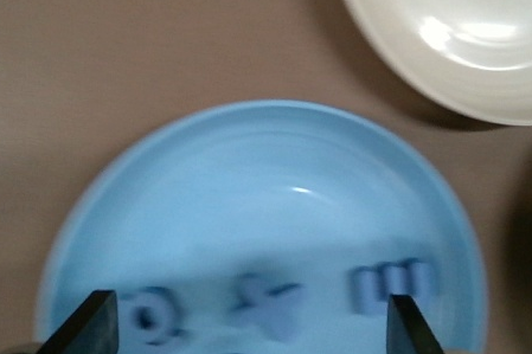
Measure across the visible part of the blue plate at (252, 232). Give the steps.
Actual size ≈ 19.4 cm
Edges: (49, 261), (480, 261)
Apparent size = 480 - 49 = 431 px
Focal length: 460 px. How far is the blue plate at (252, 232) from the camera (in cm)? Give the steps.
Depth = focal length * actual size / apparent size = 460 * 19.4 / 431 = 20.7 cm
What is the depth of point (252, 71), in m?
0.226
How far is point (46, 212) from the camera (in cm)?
21.1
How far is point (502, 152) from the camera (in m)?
0.249
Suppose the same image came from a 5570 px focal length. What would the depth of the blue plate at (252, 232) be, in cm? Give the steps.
Depth = focal length * actual size / apparent size = 5570 * 19.4 / 431 = 250.7 cm
